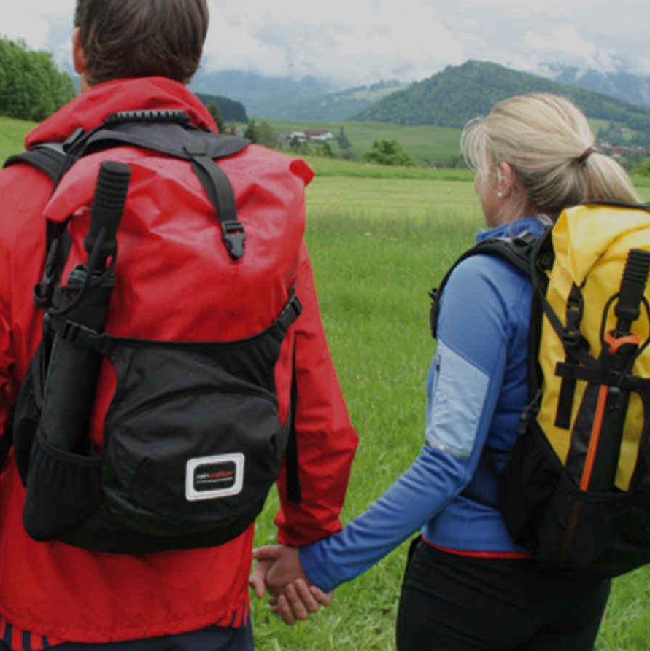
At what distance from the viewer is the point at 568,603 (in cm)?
218

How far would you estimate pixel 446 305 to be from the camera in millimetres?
2078

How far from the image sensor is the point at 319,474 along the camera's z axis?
7.22 feet

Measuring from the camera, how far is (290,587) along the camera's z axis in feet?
7.60

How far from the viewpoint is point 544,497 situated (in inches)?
77.6

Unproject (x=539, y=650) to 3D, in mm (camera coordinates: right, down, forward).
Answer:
(569, 863, 2260)

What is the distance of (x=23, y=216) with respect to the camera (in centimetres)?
168

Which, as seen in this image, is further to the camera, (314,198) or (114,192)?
(314,198)

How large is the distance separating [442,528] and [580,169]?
0.98 m

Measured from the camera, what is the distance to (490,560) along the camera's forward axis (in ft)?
6.94

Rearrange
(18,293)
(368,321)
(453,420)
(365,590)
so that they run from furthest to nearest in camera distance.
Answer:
(368,321)
(365,590)
(453,420)
(18,293)

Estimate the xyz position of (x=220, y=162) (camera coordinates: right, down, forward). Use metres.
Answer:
(-0.21, -0.32, 1.67)

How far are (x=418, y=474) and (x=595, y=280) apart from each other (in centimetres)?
63

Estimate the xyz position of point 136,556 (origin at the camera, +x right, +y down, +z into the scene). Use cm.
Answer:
(-41, 51, 185)

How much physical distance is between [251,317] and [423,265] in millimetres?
10159

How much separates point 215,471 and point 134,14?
3.20ft

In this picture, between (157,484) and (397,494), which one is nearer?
(157,484)

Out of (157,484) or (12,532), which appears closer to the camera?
(157,484)

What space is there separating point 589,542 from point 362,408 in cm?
415

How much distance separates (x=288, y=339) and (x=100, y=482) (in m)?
0.54

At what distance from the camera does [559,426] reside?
192 cm

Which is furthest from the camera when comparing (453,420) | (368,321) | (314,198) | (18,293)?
(314,198)

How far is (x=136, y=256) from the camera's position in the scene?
150 cm
